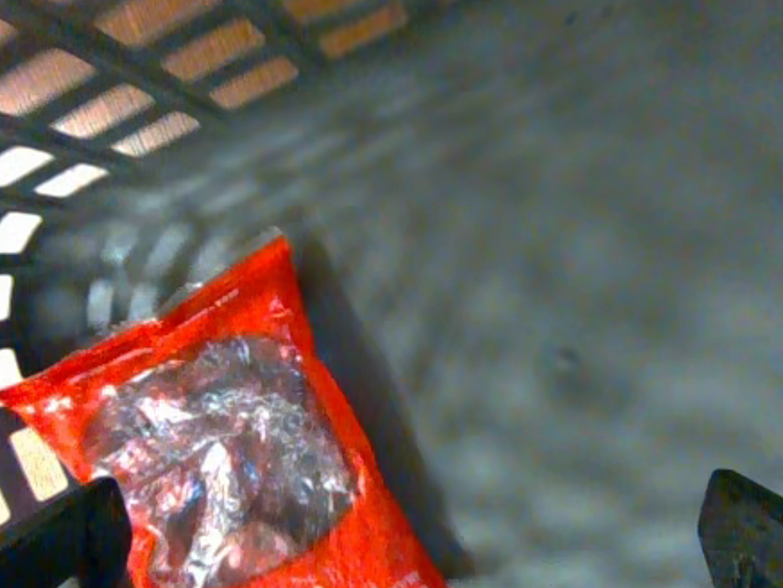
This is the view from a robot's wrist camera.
Query: The red bag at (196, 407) closer than 200mm to the fingertips? Return a boolean.
Result: True
